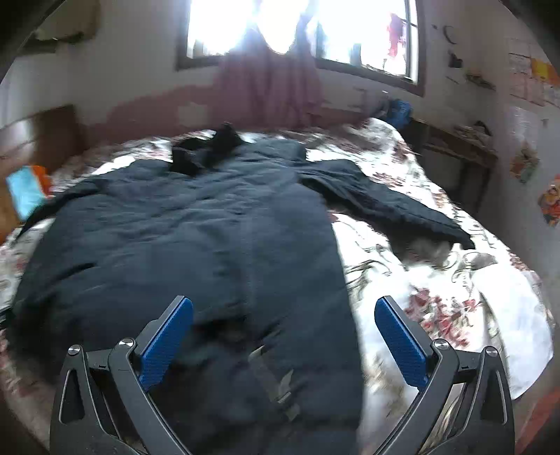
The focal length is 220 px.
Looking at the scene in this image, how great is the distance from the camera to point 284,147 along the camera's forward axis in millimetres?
489

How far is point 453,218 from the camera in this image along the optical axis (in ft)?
1.55

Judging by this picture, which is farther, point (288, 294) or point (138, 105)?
point (138, 105)

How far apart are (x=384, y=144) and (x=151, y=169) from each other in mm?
1015

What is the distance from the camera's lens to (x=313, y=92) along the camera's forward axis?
107.5 cm

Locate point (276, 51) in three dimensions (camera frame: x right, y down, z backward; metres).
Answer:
(-0.029, -1.089, -0.920)

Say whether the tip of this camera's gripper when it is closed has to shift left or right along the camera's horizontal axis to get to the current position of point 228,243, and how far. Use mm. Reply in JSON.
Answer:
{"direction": "left", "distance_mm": 55}

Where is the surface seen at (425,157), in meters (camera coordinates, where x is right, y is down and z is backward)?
(0.883, -0.486, -1.037)

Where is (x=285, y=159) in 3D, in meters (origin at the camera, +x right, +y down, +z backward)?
(0.010, -0.172, -0.459)

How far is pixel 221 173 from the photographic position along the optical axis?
43.5 cm

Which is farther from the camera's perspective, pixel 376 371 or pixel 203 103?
pixel 203 103

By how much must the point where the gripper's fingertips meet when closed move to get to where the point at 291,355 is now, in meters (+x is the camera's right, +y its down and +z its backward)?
(0.006, 0.047, -0.007)

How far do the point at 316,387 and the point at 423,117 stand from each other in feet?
5.90

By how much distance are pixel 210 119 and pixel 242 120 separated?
201 mm

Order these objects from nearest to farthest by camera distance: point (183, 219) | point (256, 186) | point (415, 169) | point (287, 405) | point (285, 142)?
point (287, 405) → point (183, 219) → point (256, 186) → point (285, 142) → point (415, 169)

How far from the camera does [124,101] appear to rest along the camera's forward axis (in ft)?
3.08

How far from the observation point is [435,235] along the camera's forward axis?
344 mm

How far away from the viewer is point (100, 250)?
22.3 cm

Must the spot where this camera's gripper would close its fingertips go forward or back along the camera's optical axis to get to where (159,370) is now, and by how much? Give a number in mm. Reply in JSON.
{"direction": "back", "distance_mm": 61}

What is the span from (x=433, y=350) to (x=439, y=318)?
0.702 feet

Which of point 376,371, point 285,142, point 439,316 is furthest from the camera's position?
point 285,142

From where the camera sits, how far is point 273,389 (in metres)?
0.12

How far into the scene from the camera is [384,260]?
263 mm

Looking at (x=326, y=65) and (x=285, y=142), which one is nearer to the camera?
(x=285, y=142)

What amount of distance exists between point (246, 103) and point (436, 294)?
1.28 meters

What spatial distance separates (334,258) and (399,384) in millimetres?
140

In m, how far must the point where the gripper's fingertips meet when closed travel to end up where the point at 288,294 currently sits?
0.05
